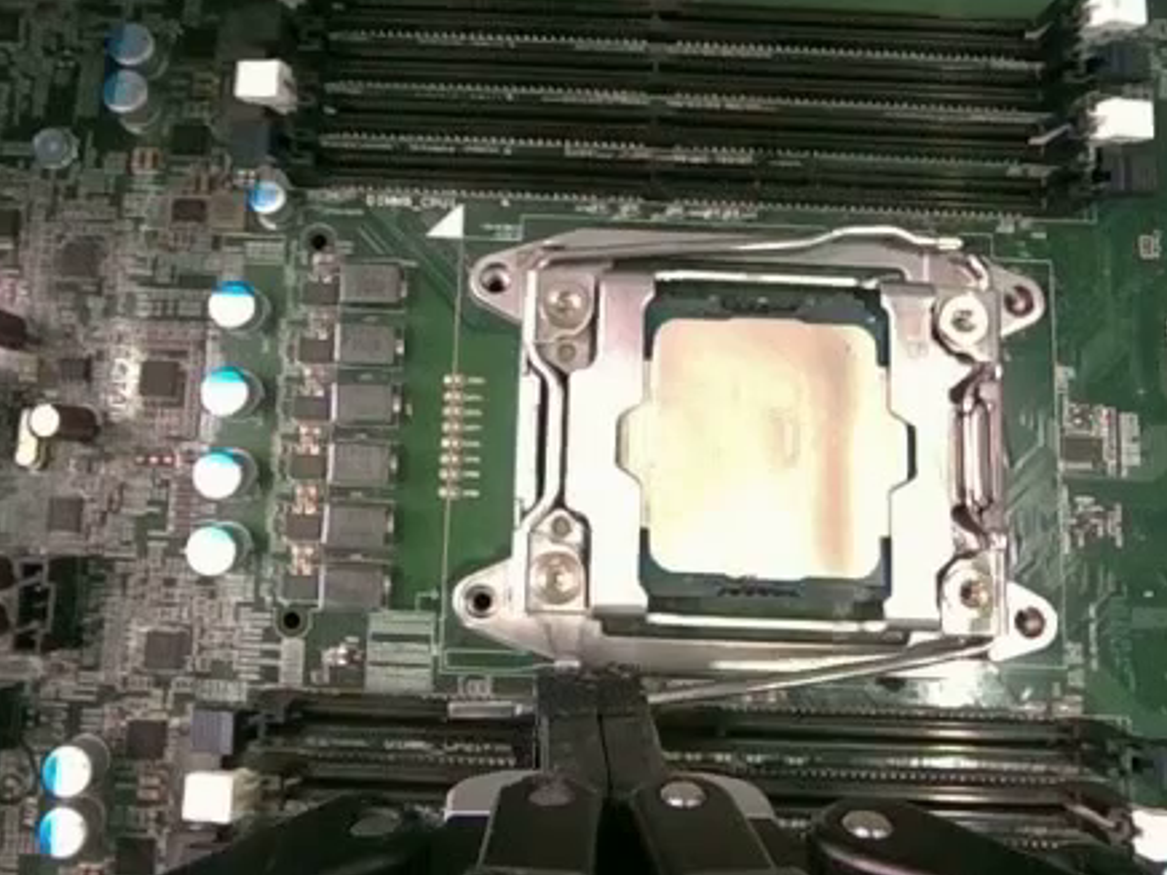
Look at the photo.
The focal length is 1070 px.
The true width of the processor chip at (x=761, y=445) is five centimetres.
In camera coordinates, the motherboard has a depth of nineteen centimetres.
